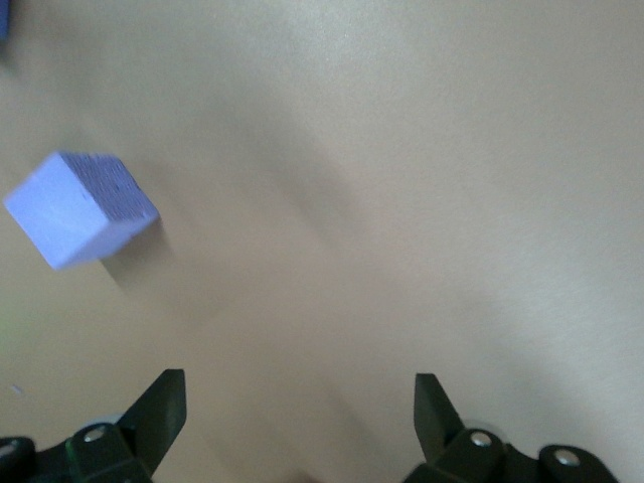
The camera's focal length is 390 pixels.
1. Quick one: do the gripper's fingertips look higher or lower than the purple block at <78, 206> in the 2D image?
The gripper's fingertips are lower in the 2D image.
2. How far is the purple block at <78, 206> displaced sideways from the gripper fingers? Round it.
Lining my fingers up with the purple block at <78, 206> takes a sideways move of 6 inches left.
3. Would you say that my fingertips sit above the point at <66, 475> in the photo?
Yes.
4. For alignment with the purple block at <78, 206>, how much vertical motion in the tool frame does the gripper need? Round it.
Looking through the wrist camera, the vertical separation between the gripper's forward line and the purple block at <78, 206> is 3 inches up.
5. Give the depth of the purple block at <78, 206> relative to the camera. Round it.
The estimated depth of the purple block at <78, 206> from the camera is 10 inches.
